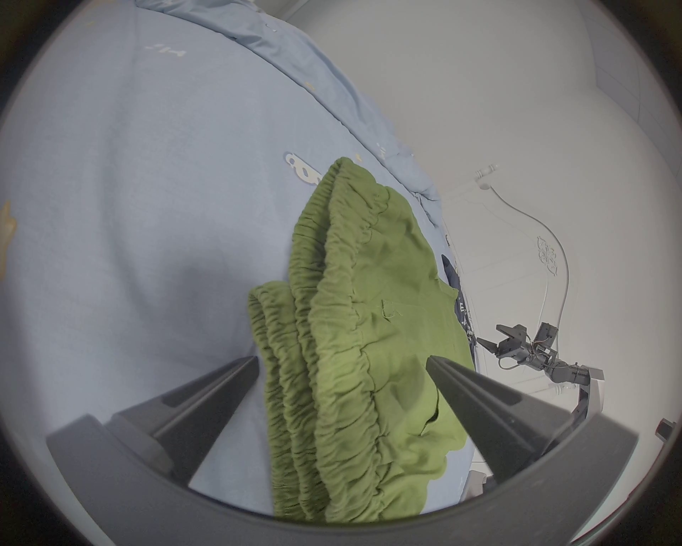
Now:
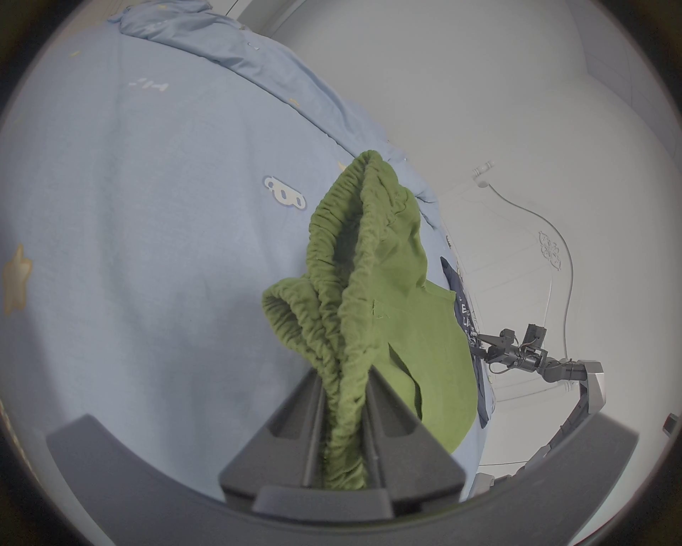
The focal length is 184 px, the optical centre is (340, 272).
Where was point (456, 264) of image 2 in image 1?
[455, 263]
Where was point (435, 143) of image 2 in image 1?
[439, 142]
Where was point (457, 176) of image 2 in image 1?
[460, 176]
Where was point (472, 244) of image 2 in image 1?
[471, 244]
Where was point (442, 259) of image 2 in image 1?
[443, 257]
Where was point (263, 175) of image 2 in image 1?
[283, 151]
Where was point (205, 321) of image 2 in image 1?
[221, 304]
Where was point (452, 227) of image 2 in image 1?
[451, 226]
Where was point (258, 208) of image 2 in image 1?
[279, 184]
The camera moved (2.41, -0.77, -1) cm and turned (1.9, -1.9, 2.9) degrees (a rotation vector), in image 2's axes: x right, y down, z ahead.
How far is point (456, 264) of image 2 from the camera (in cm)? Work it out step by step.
Match in image 1: (455, 263)
Lens distortion: too large to triangulate
Depth ≈ 100.8 cm
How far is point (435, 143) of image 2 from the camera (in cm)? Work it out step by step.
Match in image 1: (439, 142)
Lens distortion: too large to triangulate
Depth ≈ 126.8 cm
